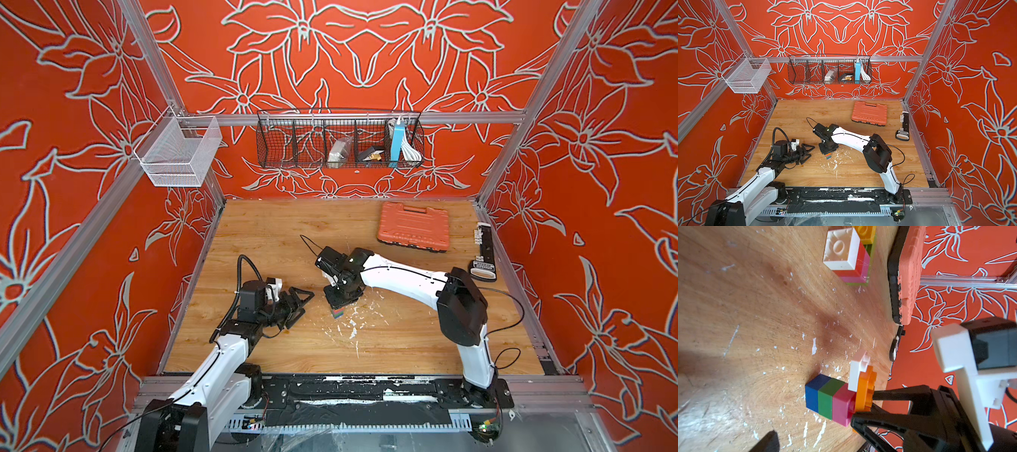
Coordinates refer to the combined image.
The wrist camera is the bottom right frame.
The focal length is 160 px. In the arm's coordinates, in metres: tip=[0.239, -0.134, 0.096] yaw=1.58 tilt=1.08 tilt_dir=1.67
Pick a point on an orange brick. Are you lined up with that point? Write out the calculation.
Orange brick: at (866, 388)
Going straight down, the gripper lands at: (754, 396)
Error right in the image ≈ 0.068 m
Error up in the image ≈ -0.011 m (as if seen from straight overhead; perspective puts the point's pixel above the landing spot)
Image right, in the arm's axes = (cos(yaw), sin(yaw)) = (cos(1.58), sin(1.58)) = (-0.009, 1.000)
Image up, in the arm's axes = (-sin(yaw), cos(yaw)) = (-1.000, -0.009)
Move = error right × image right + error up × image up = 0.068 × (-0.009, 1.000) + (-0.011) × (-1.000, -0.009) = (0.010, 0.068) m
Target = tip + move = (0.239, -0.134) + (0.010, 0.068) = (0.249, -0.066) m
Length of the move = √(0.010² + 0.068²) = 0.069 m
Lined up (within 0.02 m)? 0.069 ≥ 0.02, so no
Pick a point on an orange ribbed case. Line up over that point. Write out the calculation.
Orange ribbed case: at (908, 266)
Going straight down, the gripper lands at: (754, 396)
Error right in the image ≈ 0.370 m
Error up in the image ≈ 0.109 m
Image right, in the arm's axes = (cos(yaw), sin(yaw)) = (cos(1.58), sin(1.58)) = (-0.009, 1.000)
Image up, in the arm's axes = (-sin(yaw), cos(yaw)) = (-1.000, -0.009)
Move = error right × image right + error up × image up = 0.370 × (-0.009, 1.000) + 0.109 × (-1.000, -0.009) = (-0.112, 0.369) m
Target = tip + move = (0.239, -0.134) + (-0.112, 0.369) = (0.127, 0.235) m
Length of the move = √((-0.112)² + 0.369²) = 0.386 m
Lined up to begin with (within 0.02 m)? 0.386 ≥ 0.02, so no
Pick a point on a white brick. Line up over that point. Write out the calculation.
White brick: at (857, 371)
Going straight down, the gripper lands at: (754, 396)
Error right in the image ≈ 0.066 m
Error up in the image ≈ 0.006 m
Image right, in the arm's axes = (cos(yaw), sin(yaw)) = (cos(1.58), sin(1.58)) = (-0.009, 1.000)
Image up, in the arm's axes = (-sin(yaw), cos(yaw)) = (-1.000, -0.009)
Move = error right × image right + error up × image up = 0.066 × (-0.009, 1.000) + 0.006 × (-1.000, -0.009) = (-0.007, 0.066) m
Target = tip + move = (0.239, -0.134) + (-0.007, 0.066) = (0.232, -0.068) m
Length of the move = √((-0.007)² + 0.066²) = 0.066 m
Lined up to begin with (within 0.02 m)? 0.066 ≥ 0.02, so no
